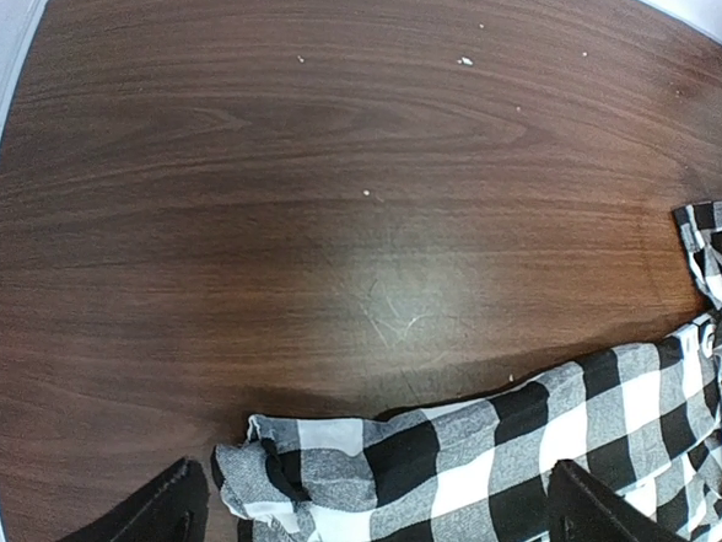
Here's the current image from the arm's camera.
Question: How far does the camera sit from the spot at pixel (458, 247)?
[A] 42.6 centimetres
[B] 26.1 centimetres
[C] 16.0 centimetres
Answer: B

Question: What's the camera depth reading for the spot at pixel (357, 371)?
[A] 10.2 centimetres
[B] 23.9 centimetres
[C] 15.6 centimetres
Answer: B

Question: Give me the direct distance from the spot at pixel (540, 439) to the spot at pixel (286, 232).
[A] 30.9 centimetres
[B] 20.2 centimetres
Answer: B

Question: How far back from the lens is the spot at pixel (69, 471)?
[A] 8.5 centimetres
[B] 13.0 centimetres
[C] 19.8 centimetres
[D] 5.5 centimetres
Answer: C

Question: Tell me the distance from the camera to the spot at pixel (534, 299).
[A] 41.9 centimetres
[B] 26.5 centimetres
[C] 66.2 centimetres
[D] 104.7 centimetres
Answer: B

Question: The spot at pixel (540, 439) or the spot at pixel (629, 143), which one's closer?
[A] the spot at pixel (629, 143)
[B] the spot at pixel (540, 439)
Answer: B

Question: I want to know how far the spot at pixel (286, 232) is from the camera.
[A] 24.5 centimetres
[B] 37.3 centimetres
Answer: A

